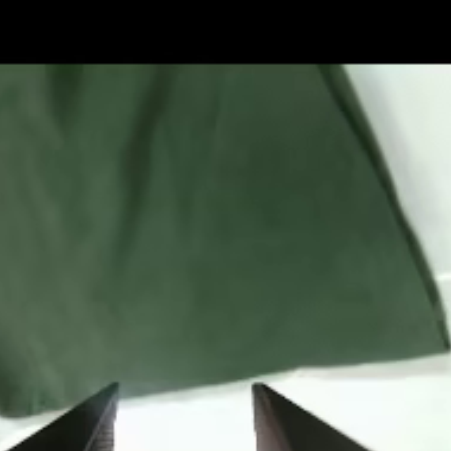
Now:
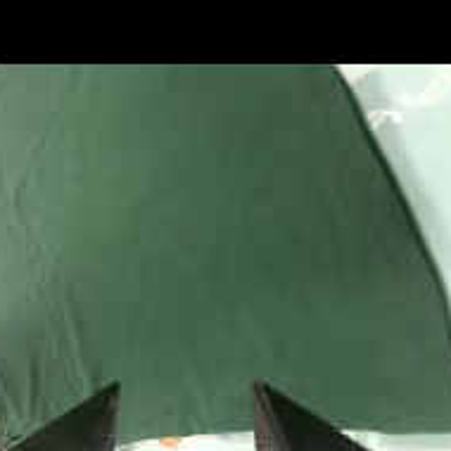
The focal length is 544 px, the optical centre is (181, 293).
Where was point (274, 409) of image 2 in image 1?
on the gripper
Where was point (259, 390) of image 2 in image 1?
on the gripper
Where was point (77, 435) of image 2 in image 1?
on the gripper
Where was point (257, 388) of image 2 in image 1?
on the gripper
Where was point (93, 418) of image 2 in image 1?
on the gripper
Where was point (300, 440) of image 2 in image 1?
on the gripper
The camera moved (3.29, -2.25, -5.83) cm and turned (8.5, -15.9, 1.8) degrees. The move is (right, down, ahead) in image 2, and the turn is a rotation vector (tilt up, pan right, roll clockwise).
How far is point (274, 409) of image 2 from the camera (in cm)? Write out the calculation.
Same point in image 1: it moves with the camera, so can't triangulate
Depth ~ 16.8 cm
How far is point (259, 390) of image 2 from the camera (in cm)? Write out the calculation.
Same point in image 1: it moves with the camera, so can't triangulate
Depth ~ 18.8 cm
